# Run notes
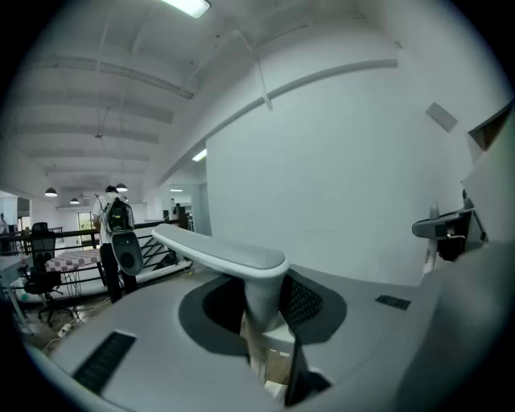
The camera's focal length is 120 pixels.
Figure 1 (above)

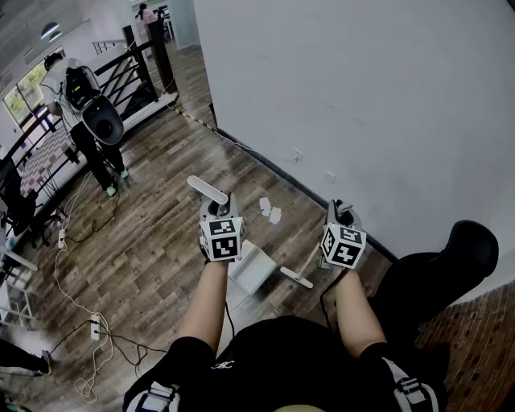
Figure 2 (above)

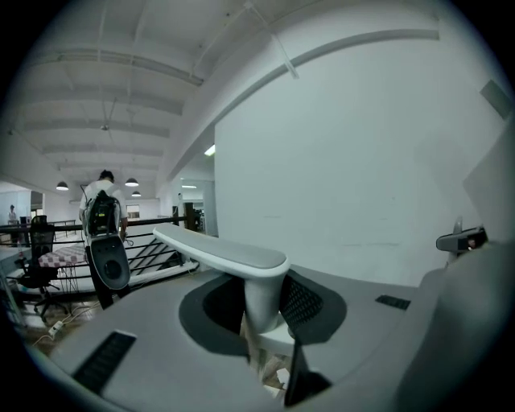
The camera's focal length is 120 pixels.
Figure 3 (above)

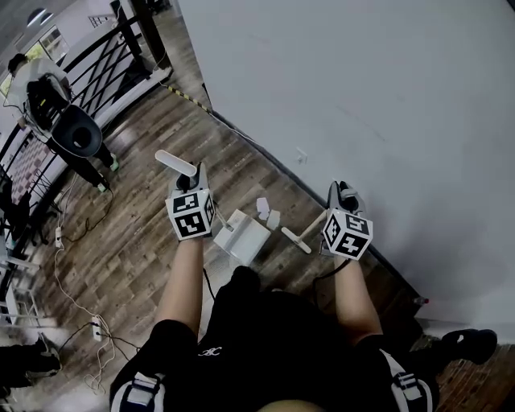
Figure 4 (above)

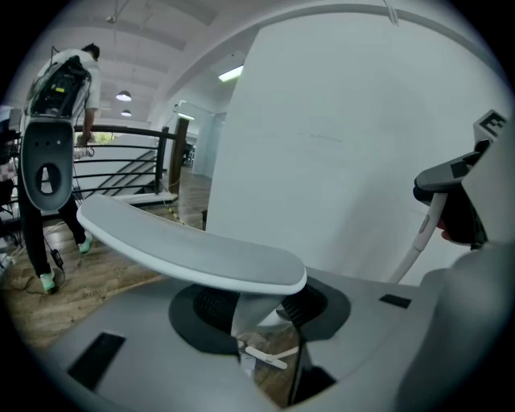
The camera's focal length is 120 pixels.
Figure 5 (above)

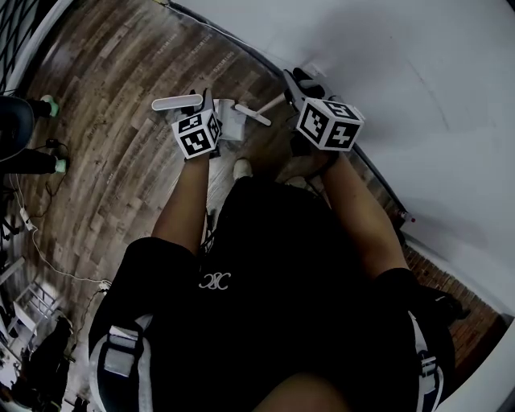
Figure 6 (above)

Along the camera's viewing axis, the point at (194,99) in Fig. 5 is 285 centimeters out.
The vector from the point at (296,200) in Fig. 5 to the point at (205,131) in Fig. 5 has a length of 461 centimeters.
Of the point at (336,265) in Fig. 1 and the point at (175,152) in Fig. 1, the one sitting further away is the point at (175,152) in Fig. 1.
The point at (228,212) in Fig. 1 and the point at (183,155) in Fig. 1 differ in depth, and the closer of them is the point at (228,212) in Fig. 1.
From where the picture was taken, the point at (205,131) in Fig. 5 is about 373 centimeters away.
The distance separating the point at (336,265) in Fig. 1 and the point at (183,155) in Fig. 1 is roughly 239 centimeters.
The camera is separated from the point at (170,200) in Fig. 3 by 427 centimeters.
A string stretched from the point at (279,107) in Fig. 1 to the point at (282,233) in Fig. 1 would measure 102 centimeters.
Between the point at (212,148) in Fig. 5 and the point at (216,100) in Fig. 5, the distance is 168 centimeters.
